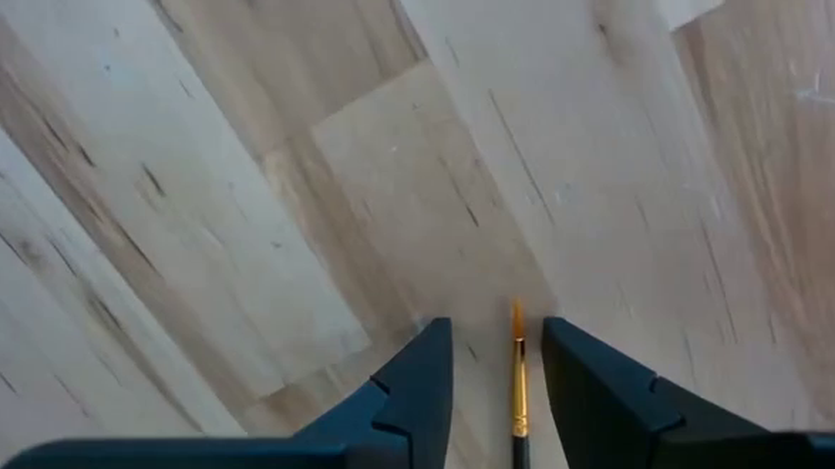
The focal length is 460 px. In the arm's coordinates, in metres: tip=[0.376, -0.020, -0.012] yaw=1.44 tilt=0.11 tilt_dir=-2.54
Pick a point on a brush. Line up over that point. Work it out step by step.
Brush: pixel (519, 398)
Spot straight below the gripper: (506, 330)
Gap right in the image ≈ 0.004 m
Gap up in the image ≈ -0.019 m
Image right, in the arm's axes = (cos(yaw), sin(yaw)) = (cos(1.44), sin(1.44)) = (0.130, 0.991)
Image up, in the arm's axes = (-sin(yaw), cos(yaw)) = (-0.991, 0.130)
Move = gap right × image right + gap up × image up = 0.004 × (0.130, 0.991) + (-0.019) × (-0.991, 0.130) = (0.019, 0.001) m
Target = tip + move = (0.376, -0.020) + (0.019, 0.001) = (0.395, -0.019) m
Distance to move = √(0.019² + 0.001²) = 0.019 m
Lined up before the move (within 0.02 m)? 0.019 < 0.02, so yes
